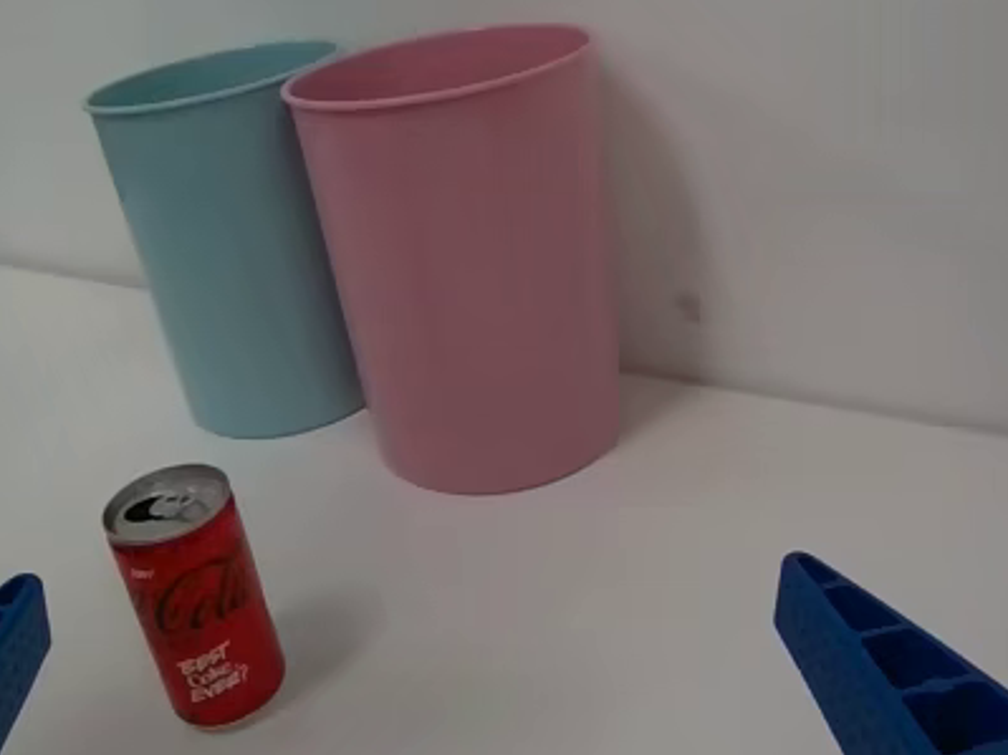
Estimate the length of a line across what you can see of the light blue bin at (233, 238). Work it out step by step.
True span ≈ 26.3 cm
Edge pixels: (210, 54), (237, 437)
Apparent span = √((237 - 210)² + (437 - 54)²) = 384 px
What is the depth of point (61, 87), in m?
0.870
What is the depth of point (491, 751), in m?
0.388
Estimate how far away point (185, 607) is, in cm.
39.2
